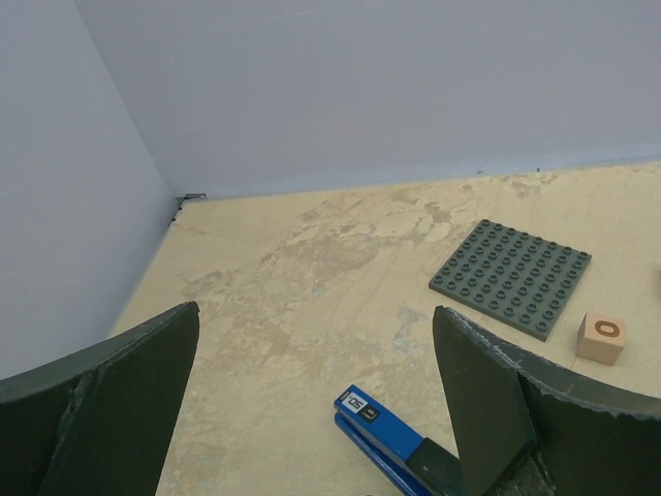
Input: Distance of the spot at pixel (231,450) from the lens (metres)?
Output: ~0.351 metres.
Input: What's farther from the viewpoint: the spot at pixel (637,256) or the spot at pixel (83,112)?
Output: The spot at pixel (83,112).
Input: What is the depth separation between the spot at pixel (374,470) and the spot at pixel (69,131), the farther of the two (metres)?
Output: ~0.167 metres.
